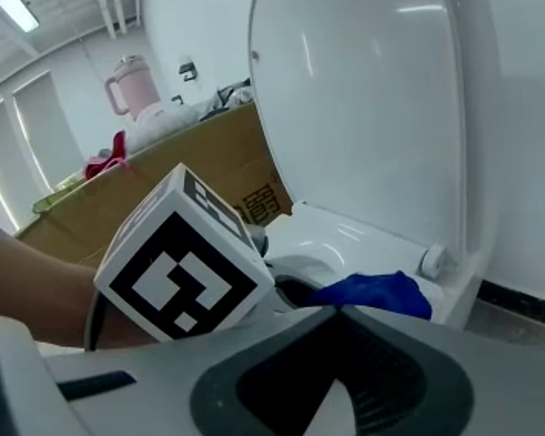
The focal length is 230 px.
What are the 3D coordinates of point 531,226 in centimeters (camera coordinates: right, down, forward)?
(49.7, 3.1, 27.7)

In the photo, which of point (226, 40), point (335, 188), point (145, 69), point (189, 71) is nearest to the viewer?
point (335, 188)

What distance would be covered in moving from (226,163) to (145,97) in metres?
0.307

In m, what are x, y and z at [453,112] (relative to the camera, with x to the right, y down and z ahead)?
(0.136, -0.082, 0.132)

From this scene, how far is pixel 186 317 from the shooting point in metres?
0.113

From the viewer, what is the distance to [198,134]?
477 millimetres

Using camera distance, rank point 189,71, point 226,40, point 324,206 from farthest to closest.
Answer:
point 189,71 > point 226,40 > point 324,206

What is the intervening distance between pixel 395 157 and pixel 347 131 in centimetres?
7.4

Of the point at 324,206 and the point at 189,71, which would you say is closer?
the point at 324,206

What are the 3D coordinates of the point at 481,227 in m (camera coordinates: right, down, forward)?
(0.224, 0.016, 0.189)

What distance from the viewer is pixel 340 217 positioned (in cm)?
36.8

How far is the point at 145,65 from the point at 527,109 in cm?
86.0

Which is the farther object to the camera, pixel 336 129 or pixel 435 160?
pixel 336 129

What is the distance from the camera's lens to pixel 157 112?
47.1 cm

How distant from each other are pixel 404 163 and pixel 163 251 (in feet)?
0.710

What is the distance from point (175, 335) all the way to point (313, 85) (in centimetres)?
29.5

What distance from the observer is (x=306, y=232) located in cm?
40.0

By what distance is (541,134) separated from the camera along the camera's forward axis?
199 millimetres

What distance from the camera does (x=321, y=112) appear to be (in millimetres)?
283

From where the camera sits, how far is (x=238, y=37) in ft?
2.681

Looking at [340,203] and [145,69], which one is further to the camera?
[145,69]

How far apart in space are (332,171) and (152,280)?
0.921 ft

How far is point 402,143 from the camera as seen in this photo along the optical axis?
0.633ft
